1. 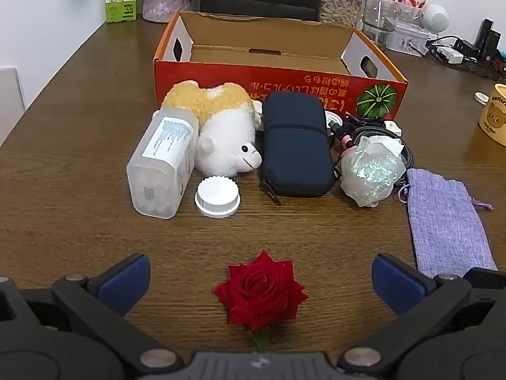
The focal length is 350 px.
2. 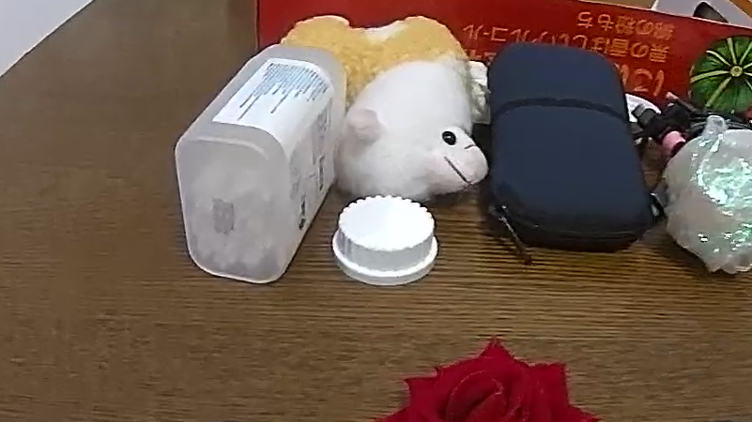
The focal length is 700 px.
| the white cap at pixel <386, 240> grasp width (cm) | 4.1 |
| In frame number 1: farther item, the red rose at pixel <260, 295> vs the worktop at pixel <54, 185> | worktop |
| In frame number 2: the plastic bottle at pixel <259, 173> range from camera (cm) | 22.7 |
